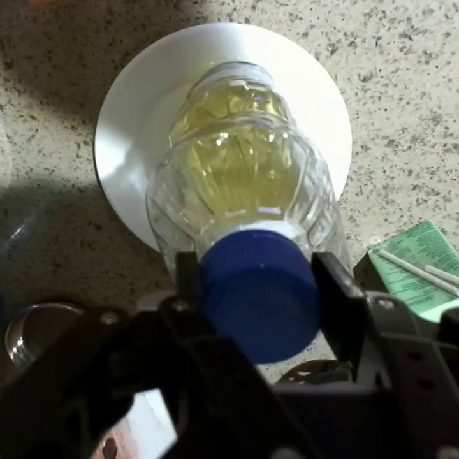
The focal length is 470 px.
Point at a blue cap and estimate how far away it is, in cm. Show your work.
Position in the image: (259, 294)
Endpoints: (219, 241), (306, 346)
Span in pixels = √((306 - 219)² + (346 - 241)²) = 136 px
Actual span ≈ 4.5 cm
Depth = focal length · actual span / span in pixels = 470 · 4.5 / 136 = 15.6 cm
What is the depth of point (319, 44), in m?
0.376
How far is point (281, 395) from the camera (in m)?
0.093
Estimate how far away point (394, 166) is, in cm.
41.4
